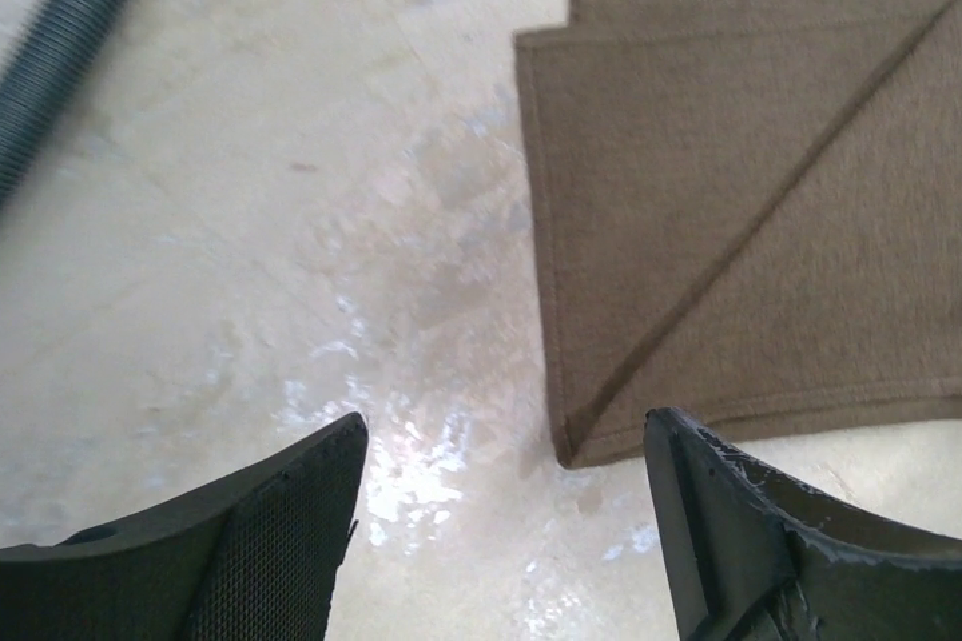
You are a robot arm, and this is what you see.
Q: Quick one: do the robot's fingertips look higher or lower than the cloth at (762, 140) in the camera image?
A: lower
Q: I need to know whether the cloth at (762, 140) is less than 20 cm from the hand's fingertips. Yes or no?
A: no
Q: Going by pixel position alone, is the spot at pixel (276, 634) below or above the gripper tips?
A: below
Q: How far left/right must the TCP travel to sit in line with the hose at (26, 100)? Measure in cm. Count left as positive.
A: +21.6
